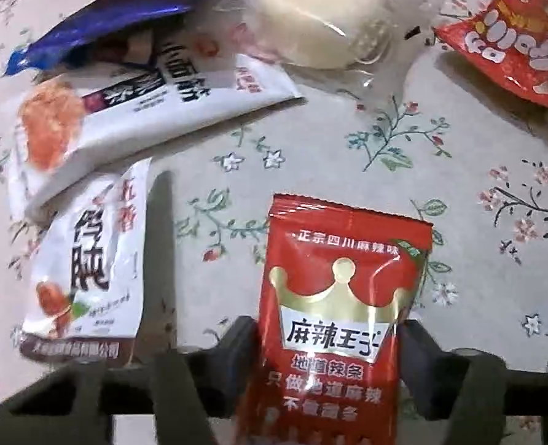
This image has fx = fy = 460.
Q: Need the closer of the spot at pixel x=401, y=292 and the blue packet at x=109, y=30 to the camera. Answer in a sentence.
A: The spot at pixel x=401, y=292 is in front.
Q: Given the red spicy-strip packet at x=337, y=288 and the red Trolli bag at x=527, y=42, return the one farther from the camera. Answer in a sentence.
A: That's the red Trolli bag.
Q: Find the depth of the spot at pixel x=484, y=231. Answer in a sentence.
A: I'd estimate 16.8 cm.
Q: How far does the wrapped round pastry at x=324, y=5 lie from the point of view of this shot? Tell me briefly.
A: Around 17.1 cm.
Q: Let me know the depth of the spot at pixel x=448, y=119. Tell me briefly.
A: 18.8 cm or so.
